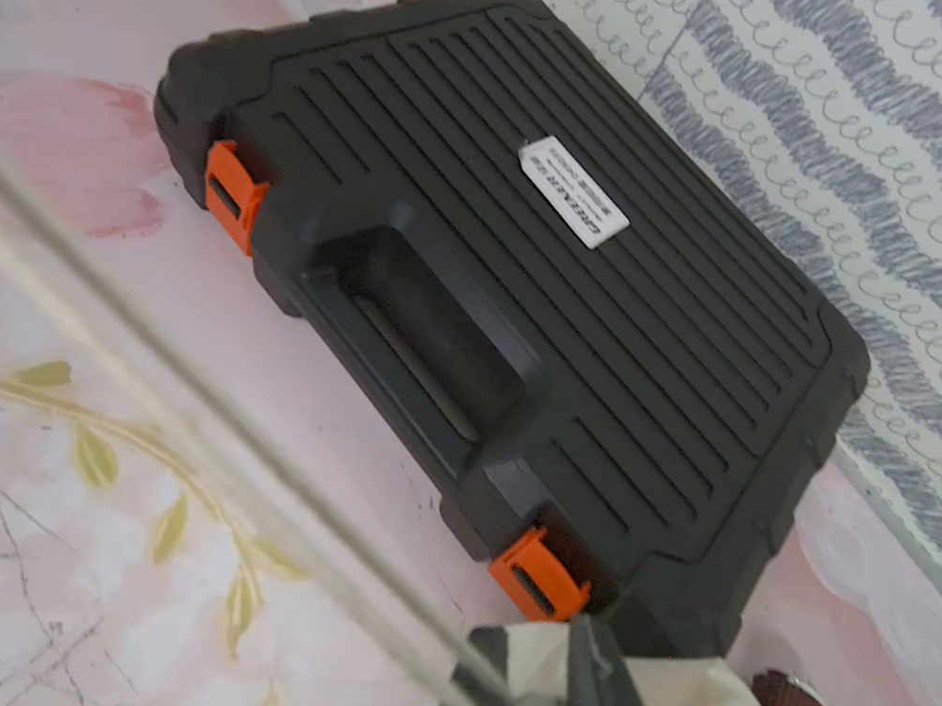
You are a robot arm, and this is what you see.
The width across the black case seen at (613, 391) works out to fourteen inches.
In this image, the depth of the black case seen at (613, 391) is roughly twelve inches.
